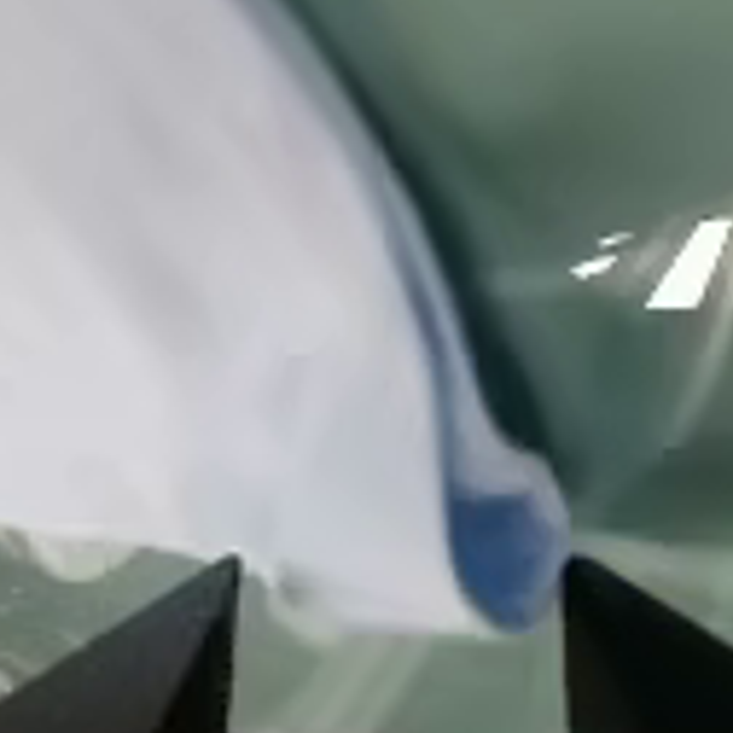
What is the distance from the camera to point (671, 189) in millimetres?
137

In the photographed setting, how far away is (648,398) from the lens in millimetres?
163

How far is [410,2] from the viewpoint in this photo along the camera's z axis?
0.138m

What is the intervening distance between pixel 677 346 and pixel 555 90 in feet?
0.117

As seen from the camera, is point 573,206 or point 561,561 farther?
point 561,561

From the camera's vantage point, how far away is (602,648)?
17.1 cm

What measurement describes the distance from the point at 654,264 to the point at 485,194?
0.069 feet

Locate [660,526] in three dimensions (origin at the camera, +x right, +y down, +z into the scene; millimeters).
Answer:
(40, 22, 182)

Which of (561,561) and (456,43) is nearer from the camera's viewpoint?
(456,43)

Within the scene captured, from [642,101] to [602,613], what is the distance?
0.072 metres

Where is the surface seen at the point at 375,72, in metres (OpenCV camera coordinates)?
(0.001, -0.033, 0.148)

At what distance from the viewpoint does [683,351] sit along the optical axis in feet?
0.504

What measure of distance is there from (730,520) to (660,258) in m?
0.044

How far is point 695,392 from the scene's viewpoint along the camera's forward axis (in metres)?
0.158

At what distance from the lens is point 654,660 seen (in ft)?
0.511

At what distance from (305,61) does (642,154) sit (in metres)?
0.041

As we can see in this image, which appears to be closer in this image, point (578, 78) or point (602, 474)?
point (578, 78)

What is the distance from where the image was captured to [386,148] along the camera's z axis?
0.156m

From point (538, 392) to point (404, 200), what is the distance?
33 millimetres

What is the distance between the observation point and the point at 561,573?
0.193 meters

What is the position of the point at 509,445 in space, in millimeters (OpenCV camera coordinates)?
(20, 11, 186)
